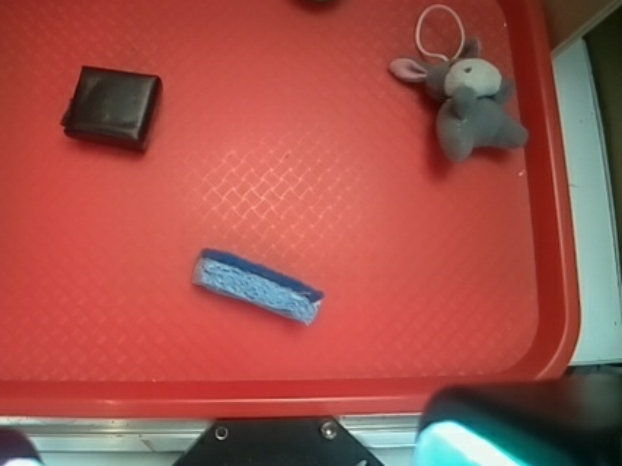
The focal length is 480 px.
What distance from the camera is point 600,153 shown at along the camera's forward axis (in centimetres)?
35.1

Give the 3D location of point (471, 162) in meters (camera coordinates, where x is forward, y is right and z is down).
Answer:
(0.331, 0.104, -0.046)

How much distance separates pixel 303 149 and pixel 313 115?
23mm

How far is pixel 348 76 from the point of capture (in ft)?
1.068

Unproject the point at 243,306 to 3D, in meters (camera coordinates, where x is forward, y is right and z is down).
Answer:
(0.291, -0.040, 0.045)

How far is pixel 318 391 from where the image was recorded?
27.9 cm

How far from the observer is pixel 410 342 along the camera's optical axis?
12.01 inches

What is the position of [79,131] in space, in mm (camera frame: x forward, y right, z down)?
(280, -140, -63)

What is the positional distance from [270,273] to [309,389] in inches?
2.85

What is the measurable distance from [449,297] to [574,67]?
7.51 inches

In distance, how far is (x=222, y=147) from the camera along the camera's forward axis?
305 mm

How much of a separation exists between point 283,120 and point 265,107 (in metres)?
0.014

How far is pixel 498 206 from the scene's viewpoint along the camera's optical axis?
0.329m

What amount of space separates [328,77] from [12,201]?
218 mm

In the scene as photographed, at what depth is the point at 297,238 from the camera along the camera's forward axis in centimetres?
30.4

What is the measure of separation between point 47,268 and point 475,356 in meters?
0.273

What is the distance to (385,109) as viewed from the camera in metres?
0.326

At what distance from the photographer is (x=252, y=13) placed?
1.056 ft
